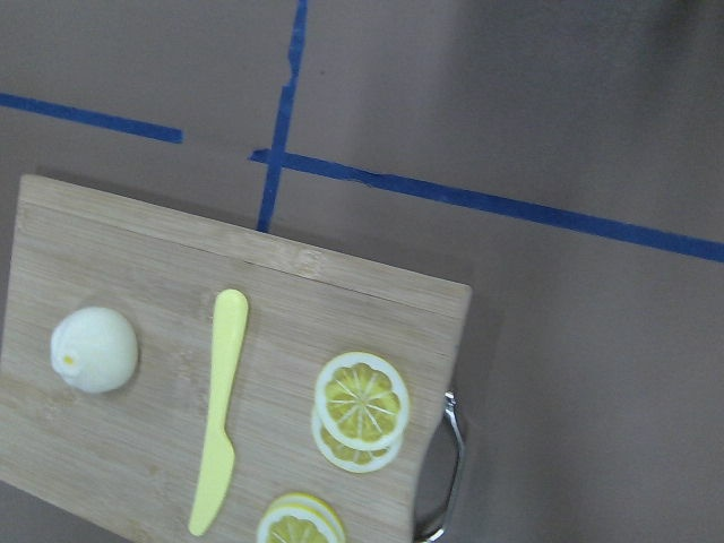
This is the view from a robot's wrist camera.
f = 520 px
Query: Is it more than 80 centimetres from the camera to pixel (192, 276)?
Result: no
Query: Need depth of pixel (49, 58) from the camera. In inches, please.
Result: 14.9 inches
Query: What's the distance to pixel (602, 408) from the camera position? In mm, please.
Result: 297 millimetres
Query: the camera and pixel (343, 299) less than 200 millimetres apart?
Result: no
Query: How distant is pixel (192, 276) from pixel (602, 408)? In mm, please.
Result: 262 millimetres
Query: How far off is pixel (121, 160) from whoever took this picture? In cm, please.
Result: 37.0 centimetres
